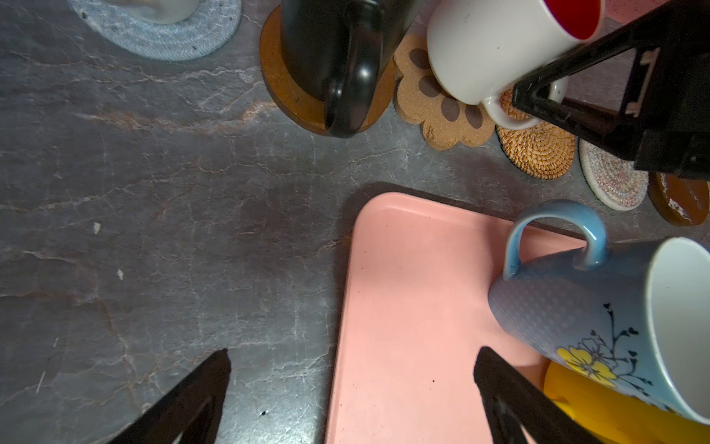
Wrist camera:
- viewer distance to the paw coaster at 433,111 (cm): 22.6
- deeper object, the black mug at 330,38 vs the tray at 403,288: tray
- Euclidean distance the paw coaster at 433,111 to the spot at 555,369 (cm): 23.0
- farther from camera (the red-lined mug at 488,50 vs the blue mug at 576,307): red-lined mug
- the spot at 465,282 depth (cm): 21.1
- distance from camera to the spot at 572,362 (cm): 15.0
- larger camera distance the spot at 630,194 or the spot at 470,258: spot at 630,194
